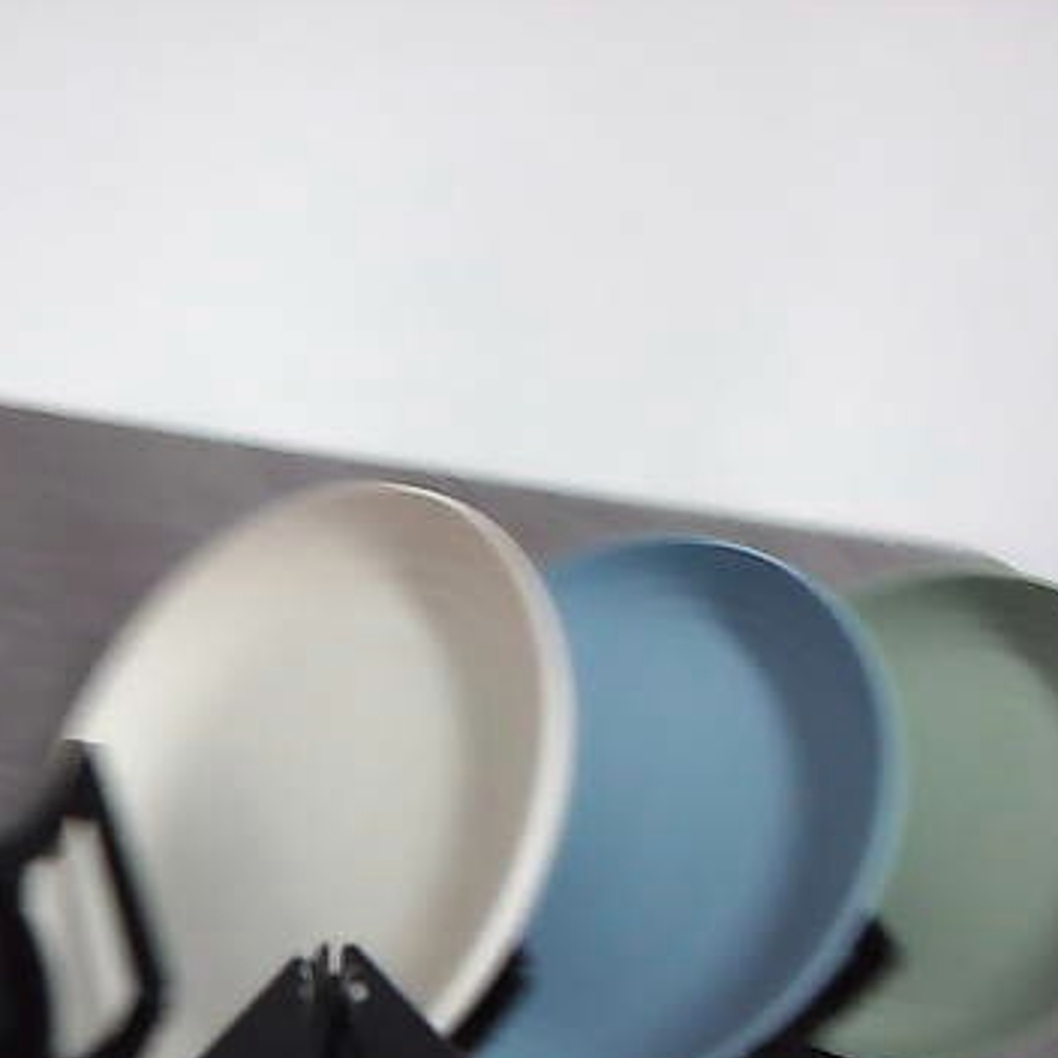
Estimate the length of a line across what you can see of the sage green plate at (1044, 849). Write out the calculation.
True span ≈ 18.0 cm
Edges: (996, 1046), (1034, 582)
Apparent span = √((1034 - 996)² + (1046 - 582)²) = 466 px
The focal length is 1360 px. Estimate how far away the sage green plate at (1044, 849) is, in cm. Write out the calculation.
Distance from the camera = focal length · true span / apparent span = 1360 · 18.0 / 466 = 52.5 cm
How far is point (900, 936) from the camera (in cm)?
53.1
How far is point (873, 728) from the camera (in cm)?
40.8
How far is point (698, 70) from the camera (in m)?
0.758
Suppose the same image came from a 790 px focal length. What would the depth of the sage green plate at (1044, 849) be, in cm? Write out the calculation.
Distance from the camera = focal length · true span / apparent span = 790 · 18.0 / 466 = 30.5 cm
